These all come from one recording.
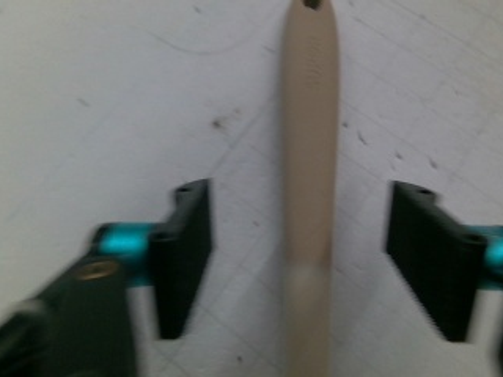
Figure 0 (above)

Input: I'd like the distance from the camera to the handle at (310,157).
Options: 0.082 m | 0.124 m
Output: 0.124 m
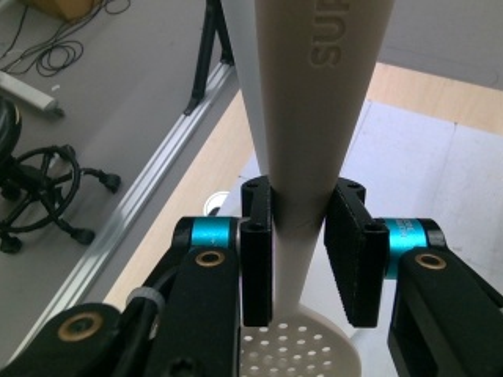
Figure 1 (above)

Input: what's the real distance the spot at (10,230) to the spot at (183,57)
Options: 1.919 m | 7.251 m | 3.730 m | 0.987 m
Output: 0.987 m
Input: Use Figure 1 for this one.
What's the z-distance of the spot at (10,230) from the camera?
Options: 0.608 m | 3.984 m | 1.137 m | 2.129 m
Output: 1.137 m
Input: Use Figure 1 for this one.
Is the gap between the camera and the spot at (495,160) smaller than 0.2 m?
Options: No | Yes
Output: No
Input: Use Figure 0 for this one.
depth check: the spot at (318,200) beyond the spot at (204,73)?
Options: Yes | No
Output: No
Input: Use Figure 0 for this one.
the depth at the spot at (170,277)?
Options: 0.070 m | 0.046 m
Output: 0.070 m
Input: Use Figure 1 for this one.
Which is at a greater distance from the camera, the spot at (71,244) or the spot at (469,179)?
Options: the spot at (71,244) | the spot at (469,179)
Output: the spot at (71,244)
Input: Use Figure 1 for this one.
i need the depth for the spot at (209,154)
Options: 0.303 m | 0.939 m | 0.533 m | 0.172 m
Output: 0.533 m
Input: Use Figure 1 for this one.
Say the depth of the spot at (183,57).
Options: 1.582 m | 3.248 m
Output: 1.582 m
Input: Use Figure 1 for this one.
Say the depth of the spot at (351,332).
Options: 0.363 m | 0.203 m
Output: 0.363 m
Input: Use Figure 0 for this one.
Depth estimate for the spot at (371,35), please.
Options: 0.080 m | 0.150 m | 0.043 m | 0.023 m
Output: 0.150 m
